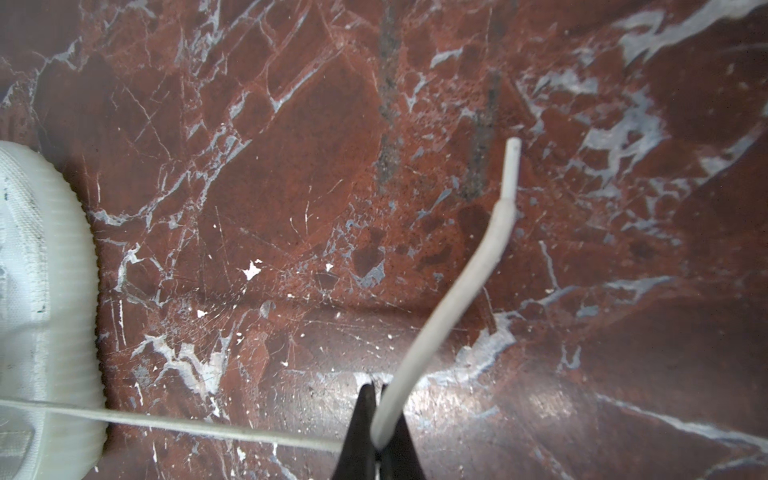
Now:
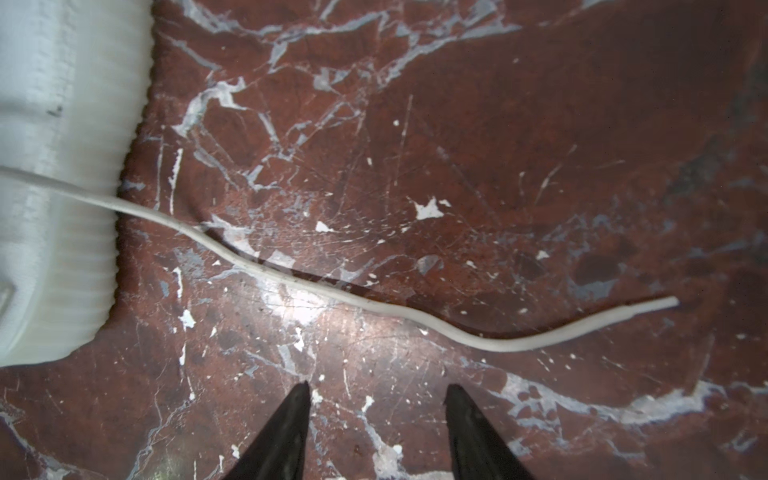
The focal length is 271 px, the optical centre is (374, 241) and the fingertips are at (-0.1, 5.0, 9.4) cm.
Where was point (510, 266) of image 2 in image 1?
[314, 285]
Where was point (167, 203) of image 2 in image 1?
[122, 338]
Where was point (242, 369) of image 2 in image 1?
[190, 450]
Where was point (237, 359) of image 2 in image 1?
[185, 441]
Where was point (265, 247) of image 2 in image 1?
[176, 343]
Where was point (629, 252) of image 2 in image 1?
[380, 236]
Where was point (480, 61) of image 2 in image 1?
[240, 168]
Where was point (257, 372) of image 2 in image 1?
[199, 448]
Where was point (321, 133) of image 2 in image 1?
[181, 253]
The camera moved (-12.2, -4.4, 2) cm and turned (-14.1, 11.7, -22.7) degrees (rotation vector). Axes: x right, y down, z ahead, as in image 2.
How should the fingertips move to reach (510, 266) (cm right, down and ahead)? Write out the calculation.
In image 1: (314, 285)
Lens distortion: small
Without the rotation = (314, 285) rotated by (14.1, -11.7, 22.7) degrees = (253, 180)
Shift in x = 253 - 510 = -257 px
Pixels from centre = 253 - 374 = -121 px
Depth = (focal length * move right - pixels from centre * move ahead) / shift = (271 * (-12.2) - (-121) * 2) / (-257) = (-3306.2 - (-242)) / (-257) = -3064.2 / (-257) = 11.9 cm
Right of the camera = (x - centre x) * depth / focal length = (510 - 374) * 11.9 / 271 = 6.0 cm
Down from the camera = (y - centre y) * depth / focal length = (266 - 241) * 11.9 / 271 = 1.1 cm
Offset = (right, down, depth) - fingertips = (6.0, 1.1, 11.9) - (-0.1, 5.0, 9.4) = (6.1, -3.9, 2.5) cm
Between the fingers? no
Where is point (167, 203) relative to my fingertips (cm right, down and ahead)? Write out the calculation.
In image 1: (122, 338)
Lens distortion: small
Without the rotation = (122, 338) rotated by (14.1, -11.7, 22.7) degrees = (-12, 144)
Shift in x = -12 - 167 = -179 px
Pixels from centre = -12 - 374 = -386 px
Depth = (focal length * move right - pixels from centre * move ahead) / shift = (271 * (-12.2) - (-386) * 2) / (-179) = (-3306.2 - (-772)) / (-179) = -2534.2 / (-179) = 14.2 cm
Right of the camera = (x - centre x) * depth / focal length = (167 - 374) * 14.2 / 271 = -10.8 cm
Down from the camera = (y - centre y) * depth / focal length = (203 - 241) * 14.2 / 271 = -2.0 cm
Offset = (right, down, depth) - fingertips = (-10.8, -2.0, 14.2) - (-0.1, 5.0, 9.4) = (-10.7, -7.0, 4.8) cm
Between the fingers? no
